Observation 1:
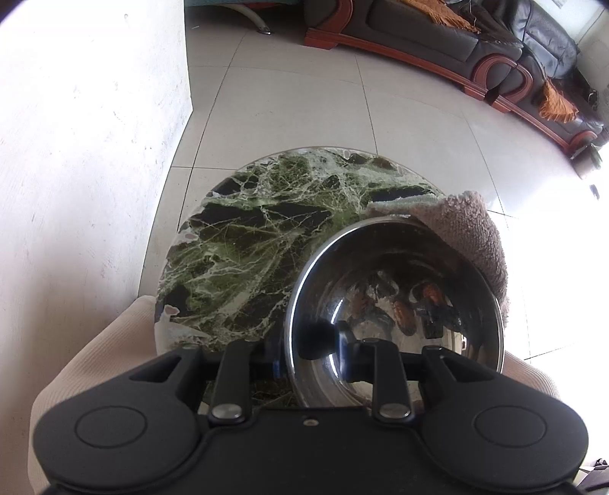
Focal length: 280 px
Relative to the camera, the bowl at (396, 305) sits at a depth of 15.1 cm.
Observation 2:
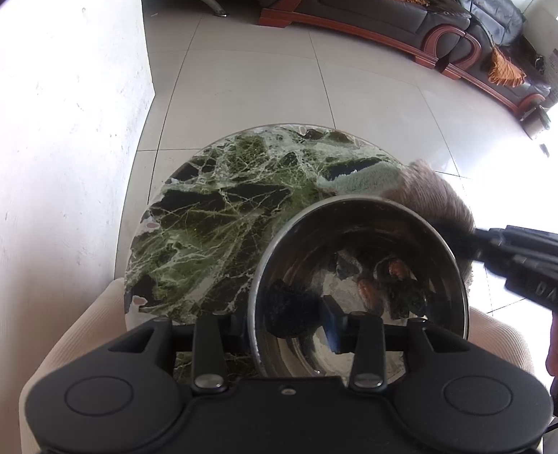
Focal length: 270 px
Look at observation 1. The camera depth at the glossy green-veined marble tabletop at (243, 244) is 19.7 cm.
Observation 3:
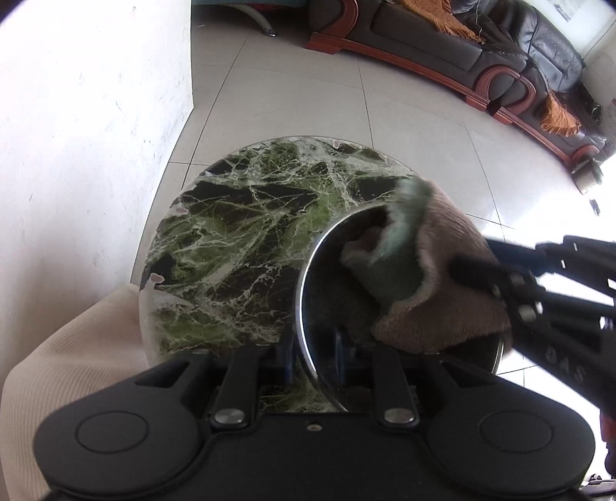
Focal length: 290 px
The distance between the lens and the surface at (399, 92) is 122.0 cm.
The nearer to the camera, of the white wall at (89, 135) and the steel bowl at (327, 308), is the steel bowl.
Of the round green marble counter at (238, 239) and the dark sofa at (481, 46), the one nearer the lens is the round green marble counter.
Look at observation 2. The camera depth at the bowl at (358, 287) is 14.0 cm.
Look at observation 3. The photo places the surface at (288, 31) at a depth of 123.7 cm.
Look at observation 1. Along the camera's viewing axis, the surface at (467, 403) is 5.6 cm out.
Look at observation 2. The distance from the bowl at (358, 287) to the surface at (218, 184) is 12.7 cm.
